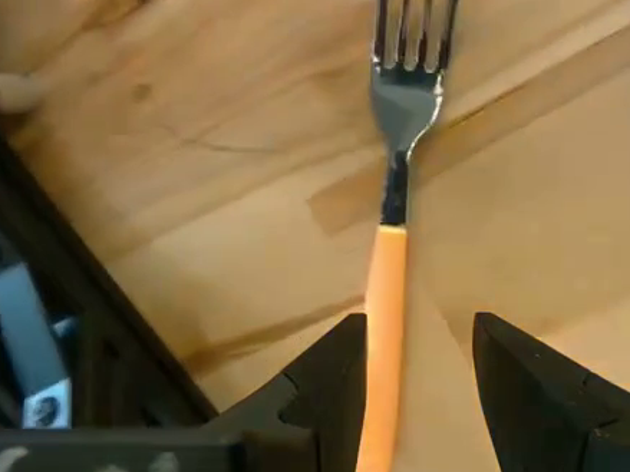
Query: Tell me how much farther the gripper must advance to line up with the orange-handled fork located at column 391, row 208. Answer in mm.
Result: 60
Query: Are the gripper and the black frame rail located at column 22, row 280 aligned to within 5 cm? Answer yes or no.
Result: no
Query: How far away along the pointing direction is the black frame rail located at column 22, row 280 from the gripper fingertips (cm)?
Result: 4.6
